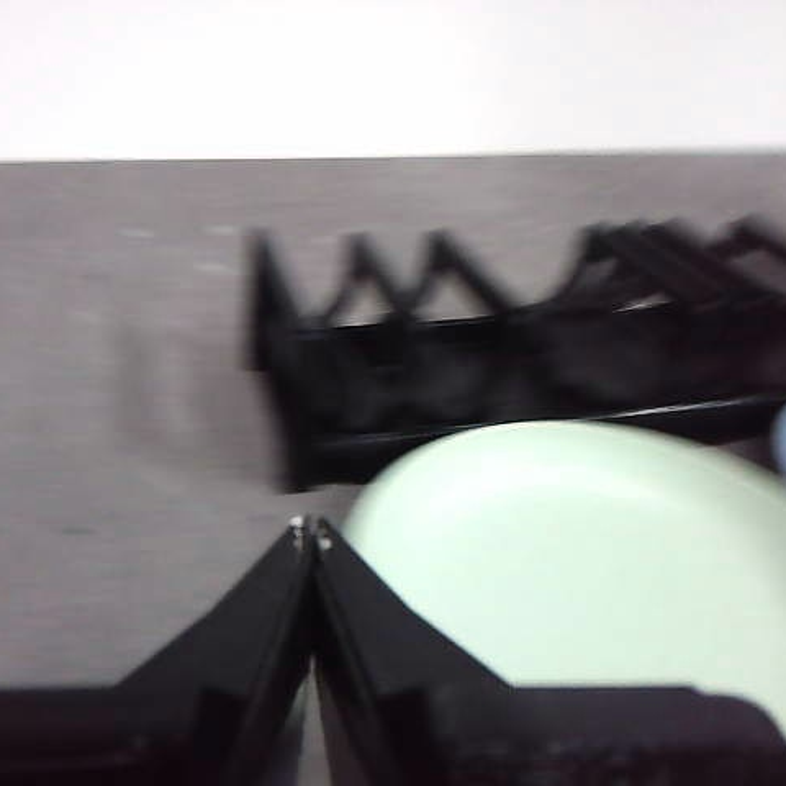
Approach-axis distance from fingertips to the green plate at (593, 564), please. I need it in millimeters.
147 millimeters
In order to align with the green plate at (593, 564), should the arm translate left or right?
Right
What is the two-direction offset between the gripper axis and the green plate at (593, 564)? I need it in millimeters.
116 millimeters right / 100 millimeters down
